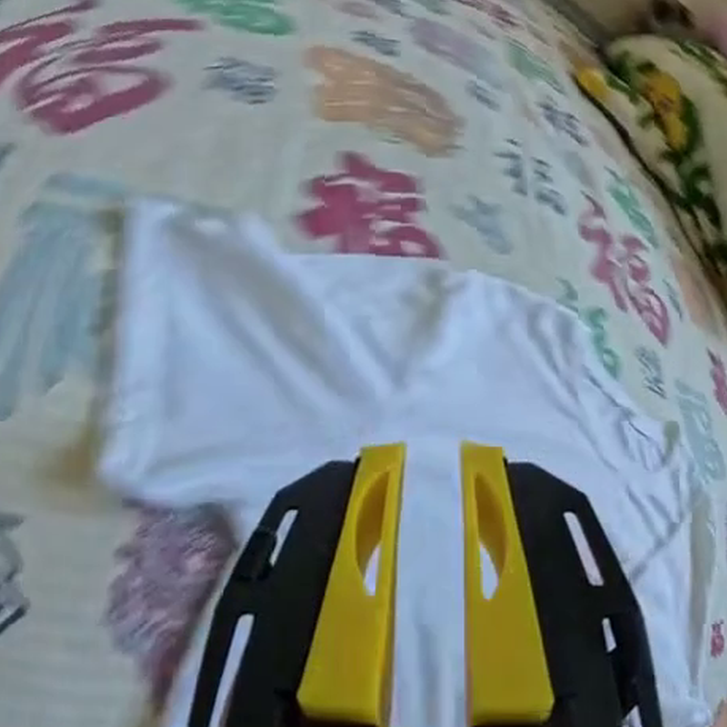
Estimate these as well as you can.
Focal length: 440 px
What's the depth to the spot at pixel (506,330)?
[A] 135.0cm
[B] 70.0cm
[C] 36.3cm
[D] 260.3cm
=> [C]
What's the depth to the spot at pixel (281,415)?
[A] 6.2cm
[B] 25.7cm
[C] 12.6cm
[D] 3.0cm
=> [B]
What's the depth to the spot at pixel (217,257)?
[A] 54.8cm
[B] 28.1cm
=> [B]
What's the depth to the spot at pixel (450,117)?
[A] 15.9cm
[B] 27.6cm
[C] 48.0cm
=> [C]
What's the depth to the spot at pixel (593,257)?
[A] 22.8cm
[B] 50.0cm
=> [B]
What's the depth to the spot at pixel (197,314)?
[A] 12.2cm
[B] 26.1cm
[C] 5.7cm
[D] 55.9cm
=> [B]
